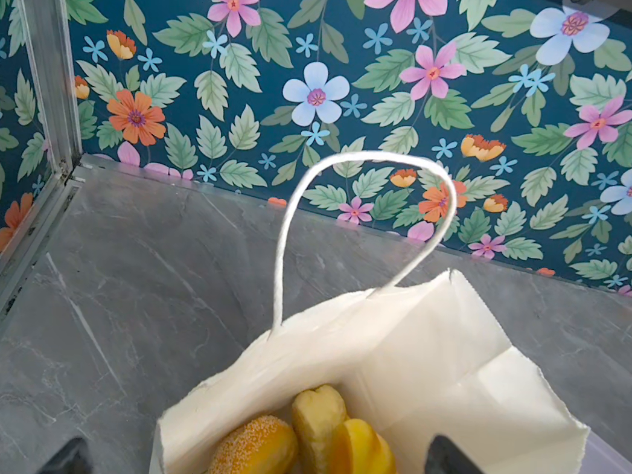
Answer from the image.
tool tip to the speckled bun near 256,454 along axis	156 millimeters
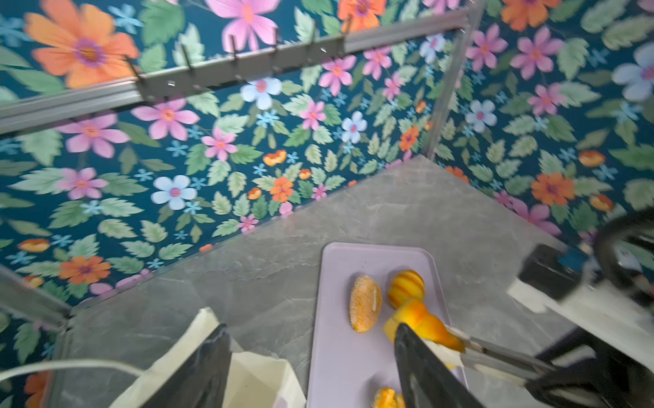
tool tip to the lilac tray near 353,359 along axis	201 millimeters
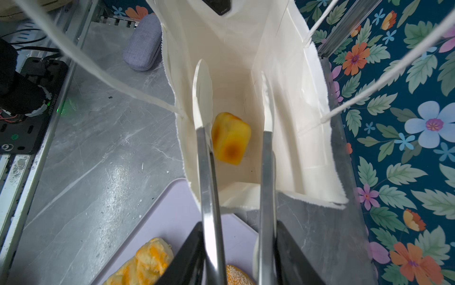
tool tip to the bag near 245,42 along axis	191 millimeters
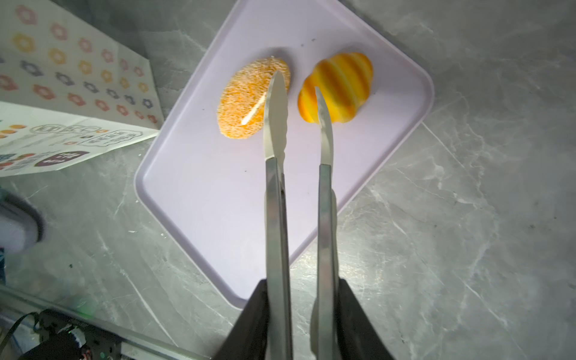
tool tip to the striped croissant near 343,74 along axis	167 millimeters
